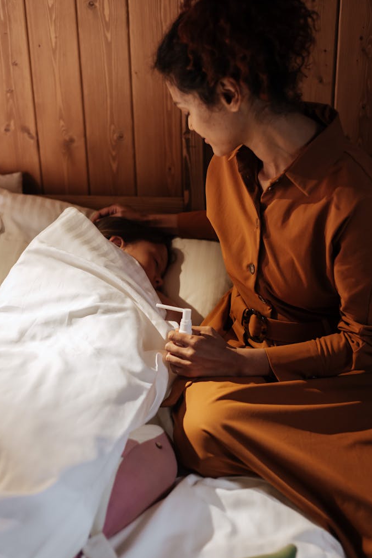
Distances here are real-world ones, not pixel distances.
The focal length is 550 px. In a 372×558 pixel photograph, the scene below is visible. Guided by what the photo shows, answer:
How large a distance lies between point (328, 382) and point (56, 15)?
4.24 feet

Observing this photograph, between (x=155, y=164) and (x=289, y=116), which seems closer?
(x=289, y=116)

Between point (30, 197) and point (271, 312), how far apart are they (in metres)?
0.84

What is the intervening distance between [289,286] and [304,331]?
11cm

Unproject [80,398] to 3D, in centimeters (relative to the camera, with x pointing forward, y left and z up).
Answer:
(94, 18, -20)

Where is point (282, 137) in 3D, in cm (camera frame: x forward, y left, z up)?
(108, -19, 28)

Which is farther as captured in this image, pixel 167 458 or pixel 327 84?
pixel 327 84

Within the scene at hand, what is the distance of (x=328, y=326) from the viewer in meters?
1.17

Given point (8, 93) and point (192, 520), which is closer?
point (192, 520)

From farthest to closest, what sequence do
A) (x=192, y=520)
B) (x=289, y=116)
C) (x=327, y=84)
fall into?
(x=327, y=84) → (x=289, y=116) → (x=192, y=520)

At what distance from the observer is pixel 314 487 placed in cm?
98

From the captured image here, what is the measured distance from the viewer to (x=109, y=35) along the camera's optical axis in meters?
1.59

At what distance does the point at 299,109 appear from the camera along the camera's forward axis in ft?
3.56

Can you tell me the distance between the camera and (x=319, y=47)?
1.49 metres

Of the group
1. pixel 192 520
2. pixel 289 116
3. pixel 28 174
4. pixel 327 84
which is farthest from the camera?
pixel 28 174

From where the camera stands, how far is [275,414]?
1031 millimetres

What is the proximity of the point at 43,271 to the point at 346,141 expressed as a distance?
708mm

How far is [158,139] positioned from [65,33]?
41 centimetres

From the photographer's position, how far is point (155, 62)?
3.51 feet

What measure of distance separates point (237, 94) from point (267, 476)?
0.69 m

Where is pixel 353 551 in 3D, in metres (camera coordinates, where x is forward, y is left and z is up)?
(0.91, -0.28, -0.45)

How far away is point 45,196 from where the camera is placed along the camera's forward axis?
1.76 meters

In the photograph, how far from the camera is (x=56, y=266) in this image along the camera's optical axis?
49.3 inches
